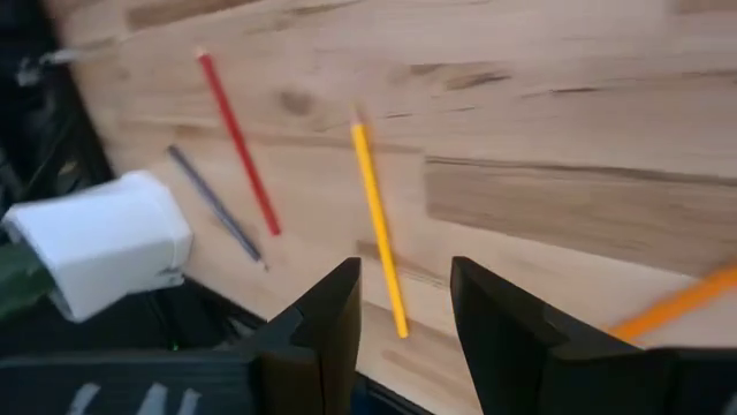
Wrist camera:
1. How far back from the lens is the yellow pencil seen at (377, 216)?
about 24.9 cm
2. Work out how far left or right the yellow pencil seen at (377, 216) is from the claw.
left by 1.0 cm
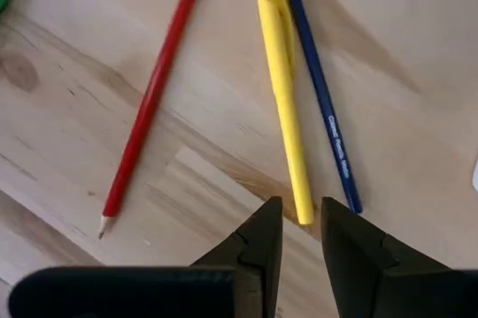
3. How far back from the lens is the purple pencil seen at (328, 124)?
about 16.5 cm
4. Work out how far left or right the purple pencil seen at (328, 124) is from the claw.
right by 1.8 cm
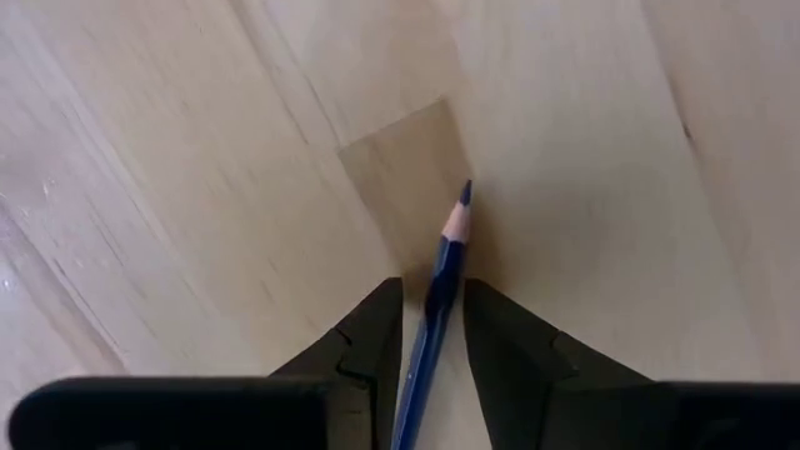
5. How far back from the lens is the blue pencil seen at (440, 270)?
about 10.7 cm
